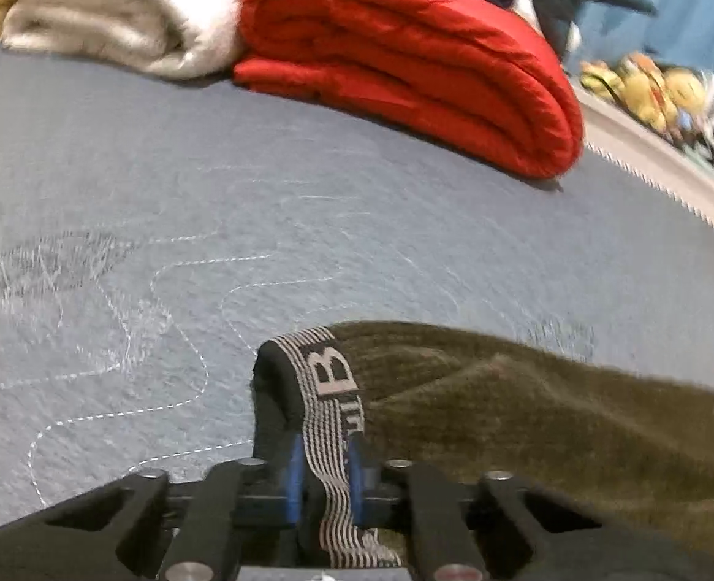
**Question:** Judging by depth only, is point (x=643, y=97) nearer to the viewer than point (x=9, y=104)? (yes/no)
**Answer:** No

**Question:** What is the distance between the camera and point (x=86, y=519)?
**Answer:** 6.9 centimeters

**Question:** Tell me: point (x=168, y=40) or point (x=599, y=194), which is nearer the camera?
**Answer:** Point (x=168, y=40)

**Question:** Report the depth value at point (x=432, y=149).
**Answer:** 68.4 centimeters

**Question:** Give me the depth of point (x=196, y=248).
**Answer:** 35.1 centimeters

